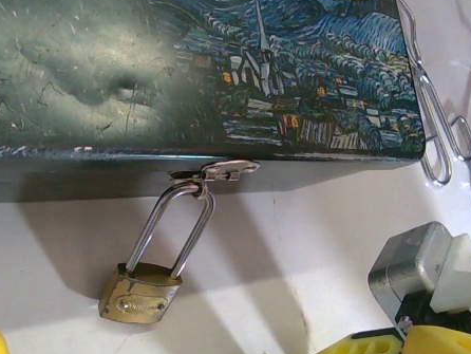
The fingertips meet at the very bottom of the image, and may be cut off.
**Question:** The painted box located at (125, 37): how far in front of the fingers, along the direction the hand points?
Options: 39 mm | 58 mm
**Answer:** 58 mm

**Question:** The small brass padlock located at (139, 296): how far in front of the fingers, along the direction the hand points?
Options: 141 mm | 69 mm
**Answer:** 69 mm

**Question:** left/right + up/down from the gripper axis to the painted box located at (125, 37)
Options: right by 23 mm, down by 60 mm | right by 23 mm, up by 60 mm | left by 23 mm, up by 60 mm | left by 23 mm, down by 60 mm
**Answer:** left by 23 mm, up by 60 mm

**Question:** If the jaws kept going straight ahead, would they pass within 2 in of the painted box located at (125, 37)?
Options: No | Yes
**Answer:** No

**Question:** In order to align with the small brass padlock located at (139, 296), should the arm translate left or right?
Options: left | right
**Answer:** left

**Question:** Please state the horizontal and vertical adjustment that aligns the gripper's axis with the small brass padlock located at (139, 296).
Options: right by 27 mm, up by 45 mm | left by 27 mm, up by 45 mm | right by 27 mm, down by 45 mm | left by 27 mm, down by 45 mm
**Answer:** left by 27 mm, down by 45 mm

